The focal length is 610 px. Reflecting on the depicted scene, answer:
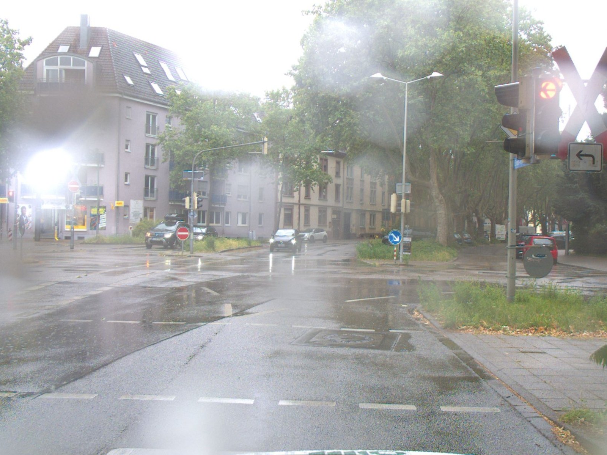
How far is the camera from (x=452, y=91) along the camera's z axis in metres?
34.3

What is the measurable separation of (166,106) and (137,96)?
11.2 ft

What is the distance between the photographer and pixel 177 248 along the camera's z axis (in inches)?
1181

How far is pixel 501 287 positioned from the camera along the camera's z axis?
11685 millimetres

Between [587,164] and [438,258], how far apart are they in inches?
1000

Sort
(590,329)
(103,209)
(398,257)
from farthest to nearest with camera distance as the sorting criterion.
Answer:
(103,209)
(398,257)
(590,329)

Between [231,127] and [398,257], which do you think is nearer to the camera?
[398,257]

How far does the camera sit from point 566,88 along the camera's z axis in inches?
273

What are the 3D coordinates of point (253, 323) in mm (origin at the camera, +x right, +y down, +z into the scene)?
(-749, 1358, 9155)

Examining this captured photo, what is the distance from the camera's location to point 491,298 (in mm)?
10697

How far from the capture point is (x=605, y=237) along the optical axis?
44.2 metres

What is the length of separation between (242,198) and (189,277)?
38336mm

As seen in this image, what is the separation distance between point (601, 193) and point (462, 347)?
125 feet

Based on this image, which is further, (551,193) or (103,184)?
(103,184)

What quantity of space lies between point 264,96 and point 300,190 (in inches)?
592

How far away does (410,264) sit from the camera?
2730 cm

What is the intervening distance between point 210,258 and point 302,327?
21.6 meters

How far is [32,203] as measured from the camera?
53412mm

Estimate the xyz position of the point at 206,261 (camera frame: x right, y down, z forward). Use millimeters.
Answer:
(-4759, 1568, 30248)

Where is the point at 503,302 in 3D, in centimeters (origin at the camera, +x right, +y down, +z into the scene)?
(364, 129, 1101)

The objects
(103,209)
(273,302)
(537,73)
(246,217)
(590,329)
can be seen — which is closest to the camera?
(537,73)

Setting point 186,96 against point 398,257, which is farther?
point 186,96

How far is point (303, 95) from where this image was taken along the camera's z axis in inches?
1393
